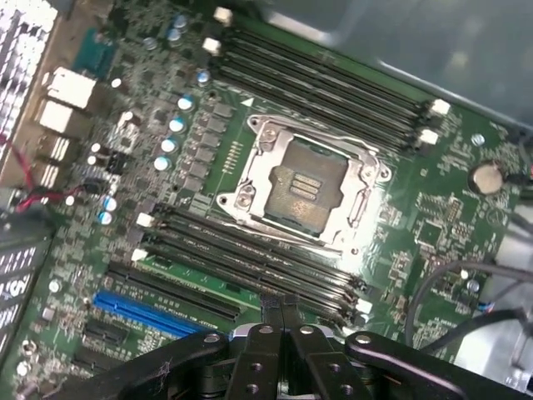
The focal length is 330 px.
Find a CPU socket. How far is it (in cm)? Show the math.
Position in the image: (302, 193)
Edges: (247, 164), (365, 206)
Span in pixels = sqrt((365 - 247)^2 + (206 - 164)^2) = 125 px
Actual span: about 8.3 cm
Depth = focal length * actual span / span in pixels = 330 * 8.3 / 125 = 21.9 cm
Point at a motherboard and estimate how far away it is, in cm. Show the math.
Position in the image: (248, 162)
Edges: (68, 194), (477, 260)
Span in pixels = sqrt((477 - 68)^2 + (260 - 194)^2) = 414 px
Actual span: about 27.6 cm
Depth = focal length * actual span / span in pixels = 330 * 27.6 / 414 = 22.0 cm
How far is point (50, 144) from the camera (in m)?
0.198
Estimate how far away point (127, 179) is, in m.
0.216
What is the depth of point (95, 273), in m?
0.216
